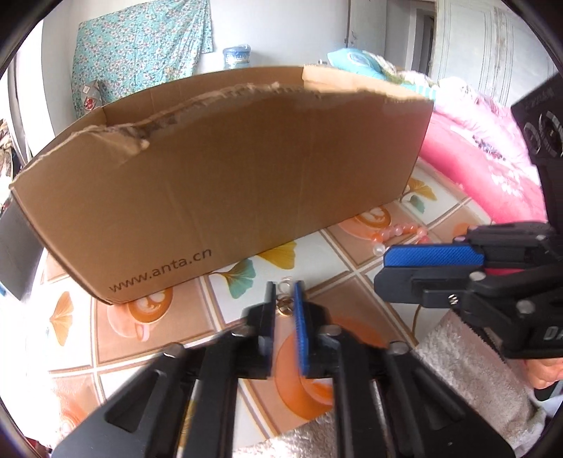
How much farther from the viewer is the patterned tablecloth seen at x=366, y=261 than the surface at x=145, y=361? Use a full sentence.
Relative to the surface at x=145, y=361, the patterned tablecloth seen at x=366, y=261 is further back by 5.6 cm.
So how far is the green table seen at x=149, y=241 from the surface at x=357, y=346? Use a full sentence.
I'd need a view that shows the green table, and this one doesn't.
Work out how far the surface at x=255, y=122 is from the cardboard box seen at x=225, y=183. Use a full sentence.
A string stretched from the surface at x=255, y=122 to the cardboard box seen at x=225, y=183 would measure 3.3 cm.
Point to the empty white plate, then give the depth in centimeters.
This photo doesn't show any empty white plate.
